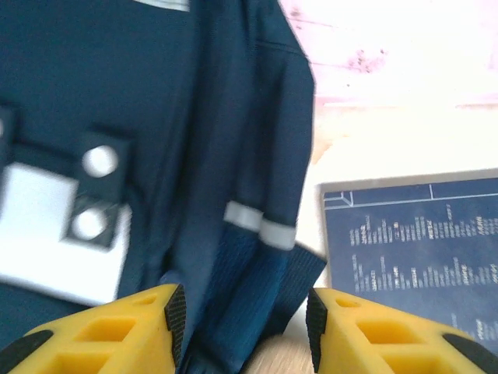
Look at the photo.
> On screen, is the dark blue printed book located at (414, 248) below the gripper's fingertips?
no
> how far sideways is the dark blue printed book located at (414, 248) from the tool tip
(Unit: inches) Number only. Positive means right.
4.1
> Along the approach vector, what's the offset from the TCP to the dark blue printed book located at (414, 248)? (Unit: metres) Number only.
0.086
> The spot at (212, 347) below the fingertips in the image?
yes
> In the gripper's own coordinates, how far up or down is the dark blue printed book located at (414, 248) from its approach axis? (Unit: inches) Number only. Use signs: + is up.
-1.8
